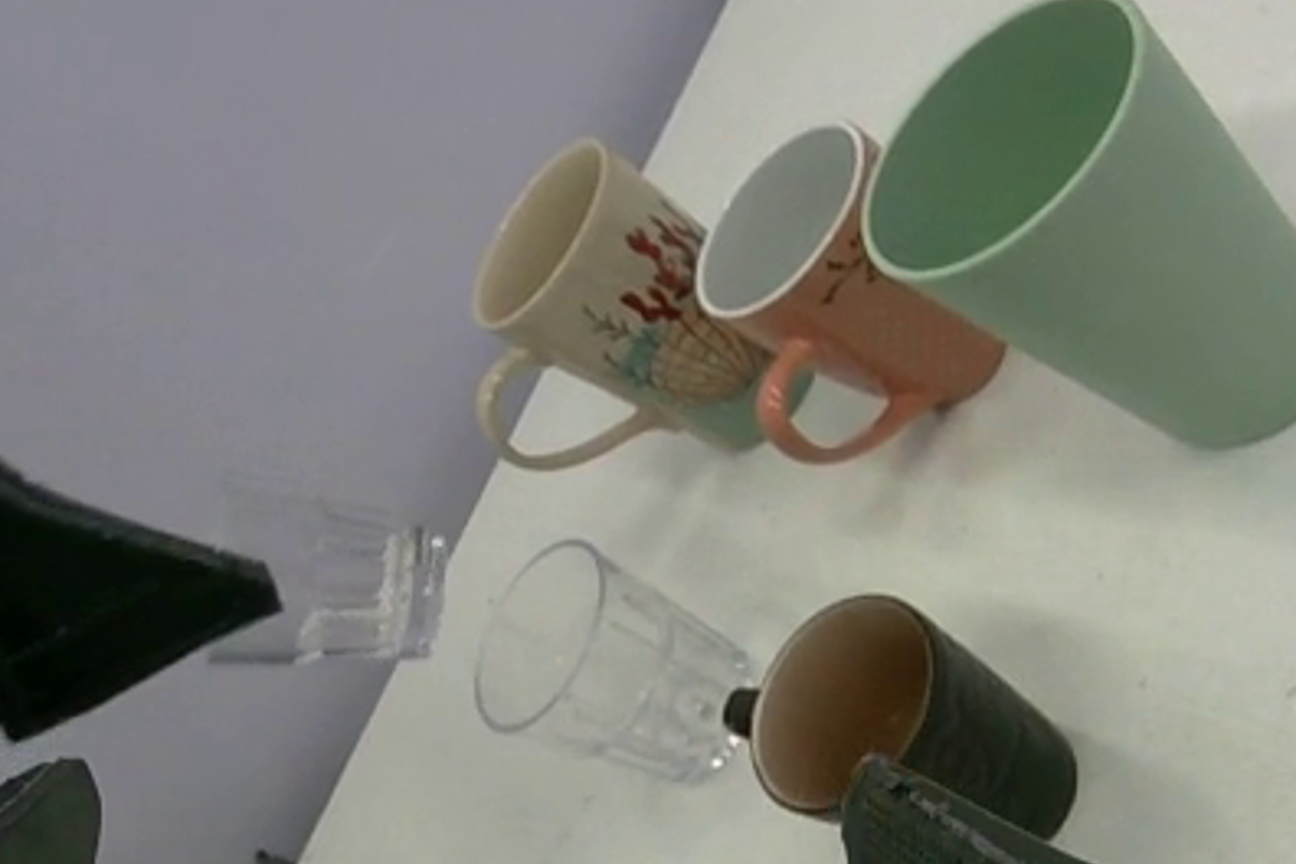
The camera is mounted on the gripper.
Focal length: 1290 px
| est. length of the mint green tumbler at (1098, 276) (centimetres) | 13.9 |
| greater camera distance (the beige mug at (590, 260), the mint green tumbler at (1098, 276)) | beige mug |
